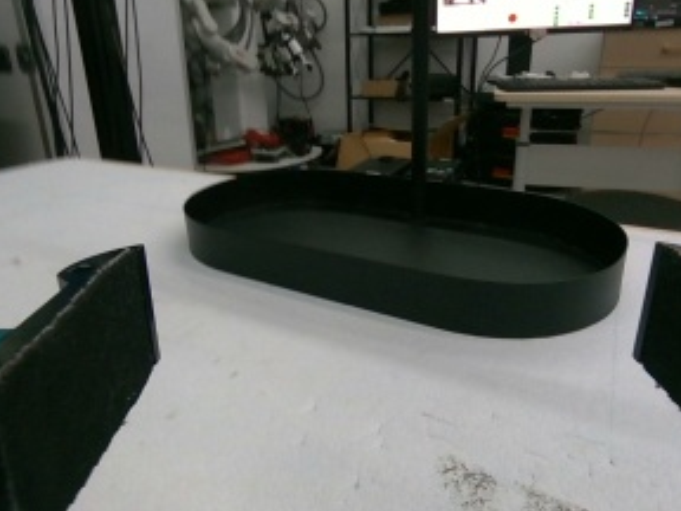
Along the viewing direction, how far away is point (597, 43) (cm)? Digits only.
254.7
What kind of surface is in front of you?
It is a white tabletop with some dark specks and marks on it.
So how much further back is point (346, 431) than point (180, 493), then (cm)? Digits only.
2.5
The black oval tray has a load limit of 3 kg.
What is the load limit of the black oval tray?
3 kg.
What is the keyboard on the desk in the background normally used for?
Typing on a computer.
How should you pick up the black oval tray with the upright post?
Grip the upright post and lift it level.
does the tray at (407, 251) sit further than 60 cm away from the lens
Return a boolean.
false
